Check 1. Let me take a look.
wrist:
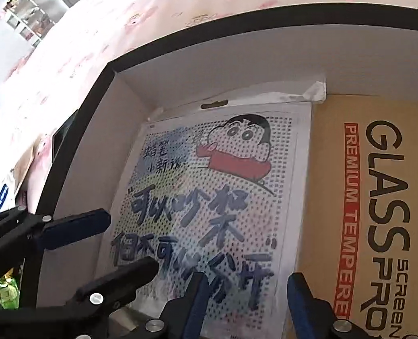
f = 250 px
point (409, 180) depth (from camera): 13.2 cm
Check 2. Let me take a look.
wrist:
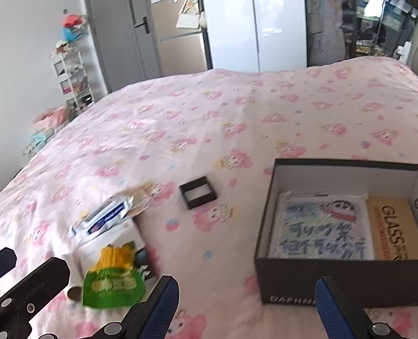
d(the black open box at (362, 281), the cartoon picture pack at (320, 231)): 13.1 cm
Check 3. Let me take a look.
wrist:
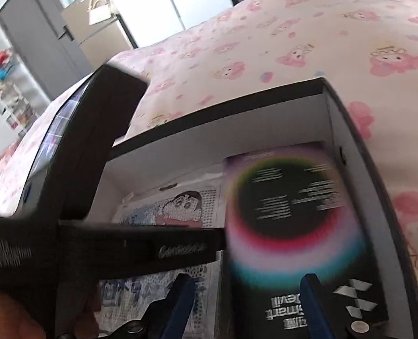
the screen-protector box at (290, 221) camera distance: 18.3 cm
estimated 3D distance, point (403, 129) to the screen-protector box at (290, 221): 15.6 cm
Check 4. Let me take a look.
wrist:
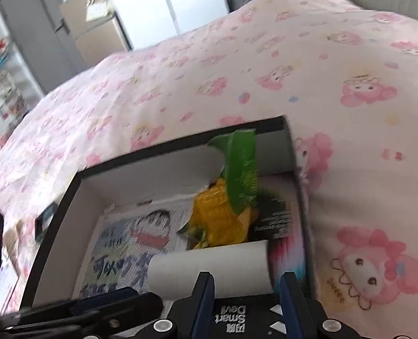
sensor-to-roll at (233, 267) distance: 17.4 cm
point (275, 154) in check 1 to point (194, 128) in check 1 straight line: 8.1 cm
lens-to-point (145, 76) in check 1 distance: 24.0 cm
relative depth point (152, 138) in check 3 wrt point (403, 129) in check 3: 9.2 cm
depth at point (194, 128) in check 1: 21.9 cm
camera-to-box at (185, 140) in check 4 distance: 28.2 cm
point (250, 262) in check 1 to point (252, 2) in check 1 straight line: 40.3 cm
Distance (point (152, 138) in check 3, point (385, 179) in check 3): 24.4 cm
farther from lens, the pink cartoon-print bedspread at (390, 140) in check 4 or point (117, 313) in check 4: the pink cartoon-print bedspread at (390, 140) in check 4
